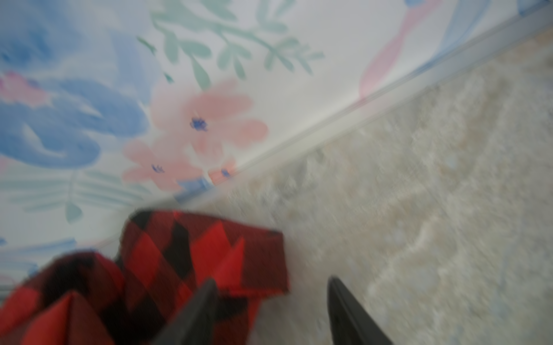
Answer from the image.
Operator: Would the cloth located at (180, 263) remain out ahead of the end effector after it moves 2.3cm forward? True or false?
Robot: True.
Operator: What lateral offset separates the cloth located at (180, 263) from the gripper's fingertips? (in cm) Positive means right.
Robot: -7.4
